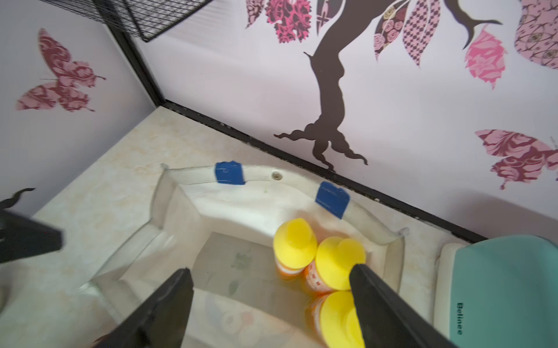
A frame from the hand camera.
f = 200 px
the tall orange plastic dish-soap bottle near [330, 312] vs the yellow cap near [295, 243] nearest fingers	the yellow cap
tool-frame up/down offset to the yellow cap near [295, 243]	down 72 mm
